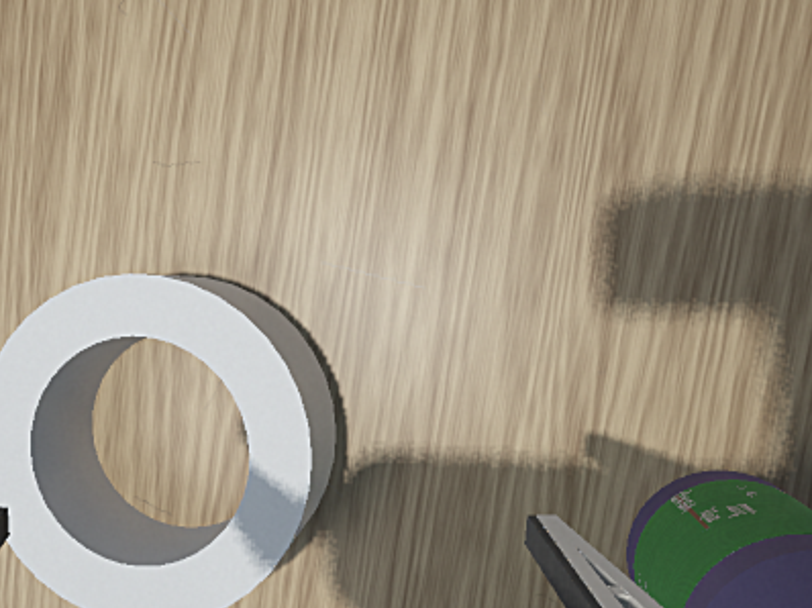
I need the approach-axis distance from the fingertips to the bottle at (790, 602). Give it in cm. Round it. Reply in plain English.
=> 2 cm from the fingertips.
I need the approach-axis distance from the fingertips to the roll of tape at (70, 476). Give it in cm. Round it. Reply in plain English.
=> 14 cm from the fingertips.
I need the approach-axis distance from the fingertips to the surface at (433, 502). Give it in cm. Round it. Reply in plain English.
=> 13 cm from the fingertips.
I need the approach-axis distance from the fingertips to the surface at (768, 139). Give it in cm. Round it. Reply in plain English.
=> 13 cm from the fingertips.
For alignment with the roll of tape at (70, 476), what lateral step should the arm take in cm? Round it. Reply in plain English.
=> Something like 7 cm left.
